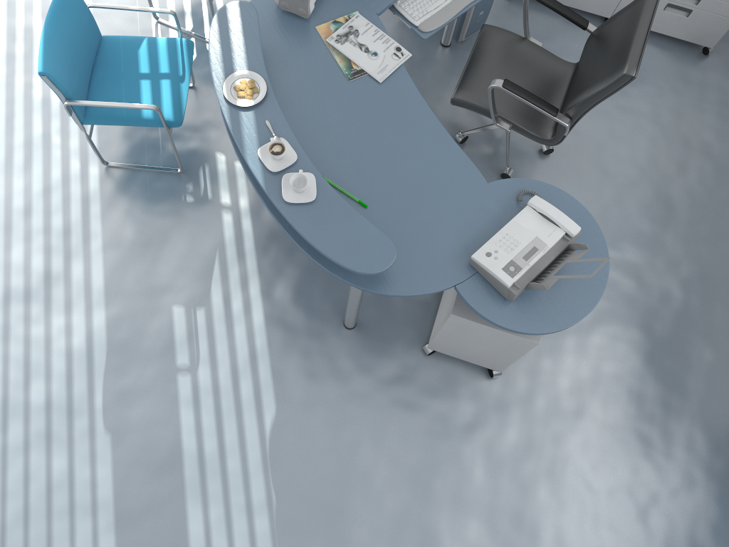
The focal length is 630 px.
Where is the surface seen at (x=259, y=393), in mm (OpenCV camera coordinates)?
(-470, 537, 2827)

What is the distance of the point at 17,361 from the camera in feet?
9.18

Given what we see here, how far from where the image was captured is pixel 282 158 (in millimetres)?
2226

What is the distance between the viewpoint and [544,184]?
8.01ft

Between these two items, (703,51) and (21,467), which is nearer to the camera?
(21,467)

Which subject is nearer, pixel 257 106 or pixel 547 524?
pixel 257 106

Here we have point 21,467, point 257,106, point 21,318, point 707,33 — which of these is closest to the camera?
point 257,106

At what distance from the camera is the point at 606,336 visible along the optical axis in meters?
3.05

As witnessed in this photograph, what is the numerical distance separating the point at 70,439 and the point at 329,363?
45.3 inches

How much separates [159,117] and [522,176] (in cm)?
183

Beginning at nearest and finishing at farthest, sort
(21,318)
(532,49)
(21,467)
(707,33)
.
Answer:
(21,467) < (21,318) < (532,49) < (707,33)

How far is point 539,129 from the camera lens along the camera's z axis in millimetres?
2963

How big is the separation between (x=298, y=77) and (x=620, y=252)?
1841mm

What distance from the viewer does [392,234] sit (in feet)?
7.60

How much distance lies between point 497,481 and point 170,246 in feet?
6.11

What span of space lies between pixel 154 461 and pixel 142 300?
73 cm

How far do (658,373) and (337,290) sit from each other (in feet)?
5.17

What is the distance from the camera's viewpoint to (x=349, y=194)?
2348 millimetres

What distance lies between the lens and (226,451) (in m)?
2.73

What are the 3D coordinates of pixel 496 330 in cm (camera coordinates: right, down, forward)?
(50, 21, 239)

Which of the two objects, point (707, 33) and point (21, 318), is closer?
point (21, 318)

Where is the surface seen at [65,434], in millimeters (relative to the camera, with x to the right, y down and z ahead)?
(-1282, 691, 2705)

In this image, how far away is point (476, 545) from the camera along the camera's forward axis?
105 inches
